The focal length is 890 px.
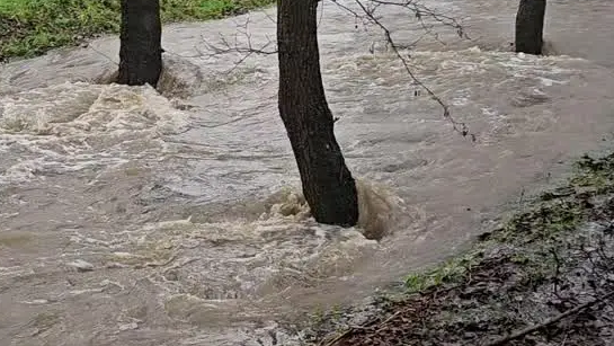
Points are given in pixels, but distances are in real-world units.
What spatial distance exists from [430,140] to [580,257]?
334 centimetres

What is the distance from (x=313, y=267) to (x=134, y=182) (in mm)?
2669

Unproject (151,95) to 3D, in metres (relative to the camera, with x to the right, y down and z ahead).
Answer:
(-1.94, -0.97, 10.87)

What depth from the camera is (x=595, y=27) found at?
15.3 m

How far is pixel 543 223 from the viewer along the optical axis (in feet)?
21.8

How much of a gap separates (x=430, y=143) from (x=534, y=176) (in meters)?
1.35

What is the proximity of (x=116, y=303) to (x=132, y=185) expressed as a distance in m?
2.50

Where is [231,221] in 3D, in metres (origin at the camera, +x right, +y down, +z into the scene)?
(-0.61, 0.38, 7.11)

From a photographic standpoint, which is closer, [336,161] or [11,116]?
[336,161]

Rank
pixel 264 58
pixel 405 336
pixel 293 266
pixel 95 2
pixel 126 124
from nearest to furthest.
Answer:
pixel 405 336
pixel 293 266
pixel 126 124
pixel 264 58
pixel 95 2

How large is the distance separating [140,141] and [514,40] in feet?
22.5

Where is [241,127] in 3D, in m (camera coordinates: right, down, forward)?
(-0.74, -0.51, 9.92)

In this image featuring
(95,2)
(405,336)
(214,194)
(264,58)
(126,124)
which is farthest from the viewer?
(95,2)

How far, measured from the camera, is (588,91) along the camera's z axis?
35.4 feet

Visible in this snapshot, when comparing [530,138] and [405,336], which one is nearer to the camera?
[405,336]

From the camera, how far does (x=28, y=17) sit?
1440 cm

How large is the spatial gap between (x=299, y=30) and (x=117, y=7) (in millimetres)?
10464

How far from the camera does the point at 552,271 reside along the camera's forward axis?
5758mm

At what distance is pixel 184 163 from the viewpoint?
8.68m

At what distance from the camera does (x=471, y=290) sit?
5610 mm

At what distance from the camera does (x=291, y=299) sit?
5741 millimetres

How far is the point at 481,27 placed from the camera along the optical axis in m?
15.5

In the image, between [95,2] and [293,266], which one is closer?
[293,266]
